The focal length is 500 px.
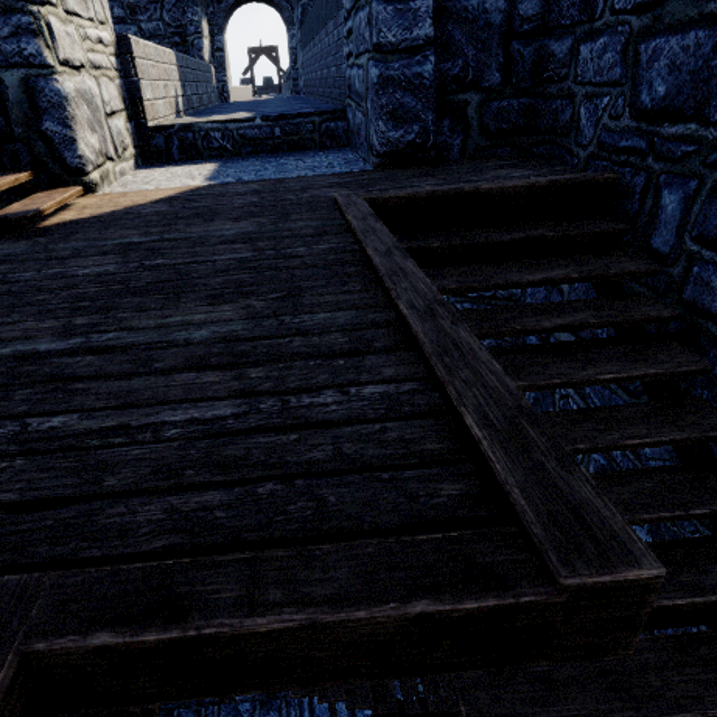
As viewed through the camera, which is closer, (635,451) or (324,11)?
(635,451)

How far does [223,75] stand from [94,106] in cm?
1910

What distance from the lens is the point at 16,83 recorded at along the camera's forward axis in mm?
3978

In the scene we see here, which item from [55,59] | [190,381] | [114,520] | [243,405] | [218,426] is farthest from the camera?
[55,59]

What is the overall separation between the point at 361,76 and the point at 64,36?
286cm

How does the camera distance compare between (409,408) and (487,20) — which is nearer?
(409,408)

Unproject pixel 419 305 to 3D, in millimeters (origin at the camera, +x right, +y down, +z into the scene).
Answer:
(207, -190, 1840)

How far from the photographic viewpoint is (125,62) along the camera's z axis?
5882 millimetres

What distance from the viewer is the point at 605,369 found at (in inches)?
121

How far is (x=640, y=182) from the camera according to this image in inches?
151

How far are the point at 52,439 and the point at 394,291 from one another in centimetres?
128

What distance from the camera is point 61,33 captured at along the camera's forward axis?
4191 mm

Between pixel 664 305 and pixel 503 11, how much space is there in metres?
3.10

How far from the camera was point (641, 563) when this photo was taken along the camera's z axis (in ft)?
2.88

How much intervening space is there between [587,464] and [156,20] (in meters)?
15.8

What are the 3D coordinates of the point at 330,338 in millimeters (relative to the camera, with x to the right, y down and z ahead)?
(-110, -71, 1776)

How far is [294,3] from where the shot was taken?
48.9 ft

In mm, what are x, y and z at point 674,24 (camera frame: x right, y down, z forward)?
(1963, -2111, 3410)

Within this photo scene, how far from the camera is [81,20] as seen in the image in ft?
15.4

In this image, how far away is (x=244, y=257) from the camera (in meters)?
2.65

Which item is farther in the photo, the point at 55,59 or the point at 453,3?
the point at 453,3

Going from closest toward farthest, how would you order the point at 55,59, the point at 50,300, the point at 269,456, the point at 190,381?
the point at 269,456, the point at 190,381, the point at 50,300, the point at 55,59

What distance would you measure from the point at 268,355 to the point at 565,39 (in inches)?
175
